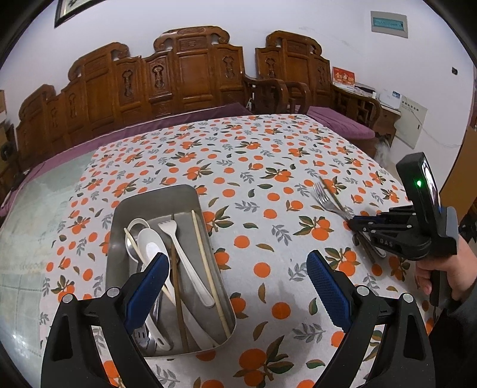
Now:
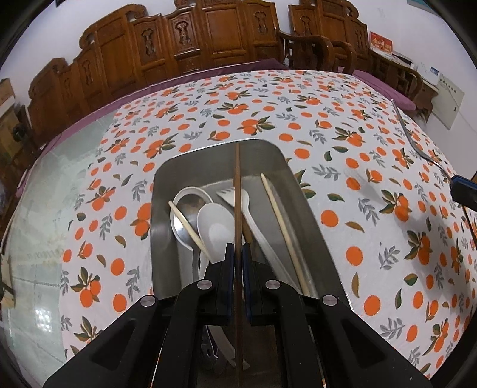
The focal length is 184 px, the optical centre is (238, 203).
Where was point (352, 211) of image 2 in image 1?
[265, 235]
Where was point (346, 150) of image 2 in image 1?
[271, 186]
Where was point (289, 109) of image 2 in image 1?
[229, 155]
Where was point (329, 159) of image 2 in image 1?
[252, 195]
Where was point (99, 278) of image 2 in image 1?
[74, 283]
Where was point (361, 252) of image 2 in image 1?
[269, 267]
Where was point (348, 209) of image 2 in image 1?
[261, 233]
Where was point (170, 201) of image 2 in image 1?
[125, 228]
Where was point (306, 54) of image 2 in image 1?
[265, 97]
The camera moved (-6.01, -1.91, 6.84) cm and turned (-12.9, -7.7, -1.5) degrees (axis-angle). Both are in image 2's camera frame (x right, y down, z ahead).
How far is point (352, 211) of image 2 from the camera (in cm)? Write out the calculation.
Same point in image 1: (265, 235)
Lens distortion: too large to triangulate
Depth by eye ≈ 17.9 cm
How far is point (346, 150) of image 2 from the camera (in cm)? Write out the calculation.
Same point in image 1: (271, 186)
Lens distortion: too large to triangulate
Depth by eye ≈ 23.4 cm
